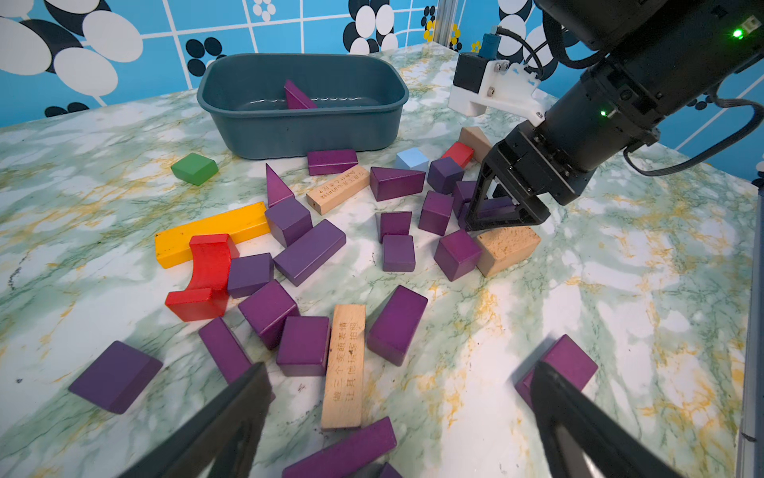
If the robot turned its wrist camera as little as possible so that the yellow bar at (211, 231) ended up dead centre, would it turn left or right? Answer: left
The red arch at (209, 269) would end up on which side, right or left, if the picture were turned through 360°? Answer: left
